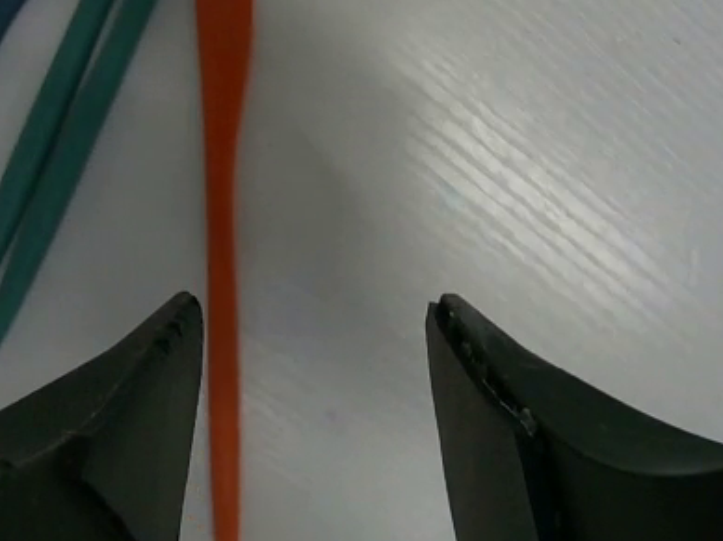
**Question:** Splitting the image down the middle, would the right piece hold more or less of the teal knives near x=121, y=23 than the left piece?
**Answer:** less

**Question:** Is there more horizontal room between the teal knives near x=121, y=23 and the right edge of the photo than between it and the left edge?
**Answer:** yes

